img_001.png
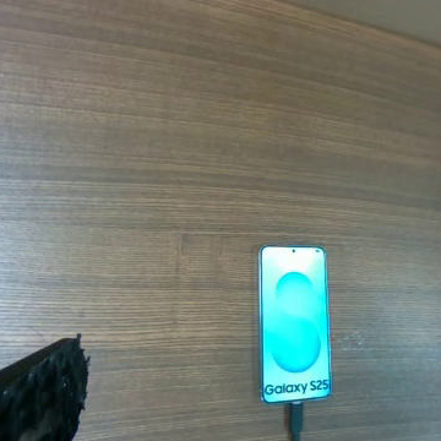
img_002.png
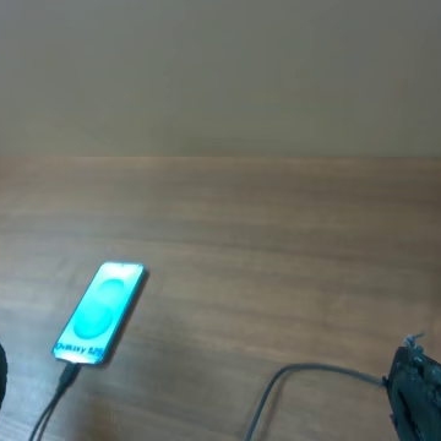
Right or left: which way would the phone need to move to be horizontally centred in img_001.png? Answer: left
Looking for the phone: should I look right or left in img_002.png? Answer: left
